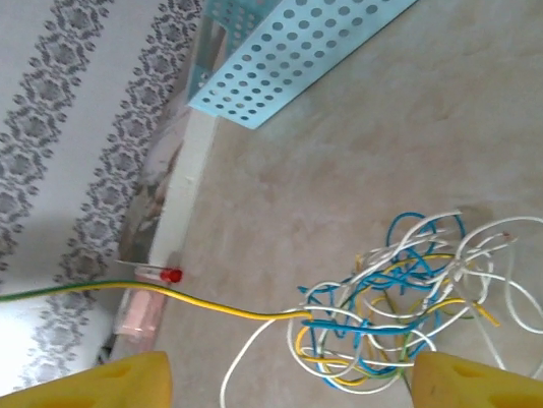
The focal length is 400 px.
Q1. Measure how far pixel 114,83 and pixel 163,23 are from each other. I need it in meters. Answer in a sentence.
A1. The actual distance between pixel 114,83 and pixel 163,23 is close to 0.137 m.

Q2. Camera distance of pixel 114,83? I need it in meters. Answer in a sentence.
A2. The photo places pixel 114,83 at a depth of 0.665 m.

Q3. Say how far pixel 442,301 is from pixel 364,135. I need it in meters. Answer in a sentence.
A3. distance from pixel 442,301 to pixel 364,135 is roughly 0.150 m

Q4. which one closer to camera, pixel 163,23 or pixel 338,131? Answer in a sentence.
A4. Depth-wise, of pixel 163,23 and pixel 338,131, the nearer is pixel 338,131.

